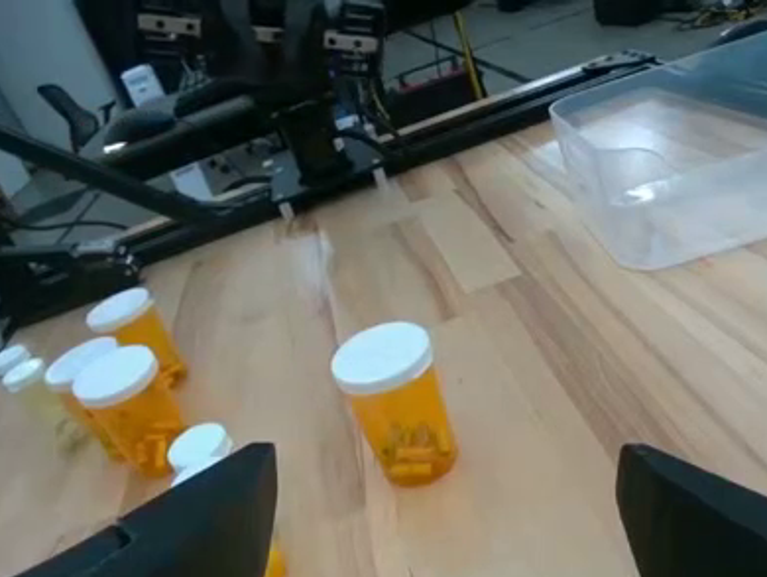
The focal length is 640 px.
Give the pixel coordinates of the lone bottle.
<398, 402>
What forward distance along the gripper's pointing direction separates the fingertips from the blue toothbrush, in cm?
not in frame
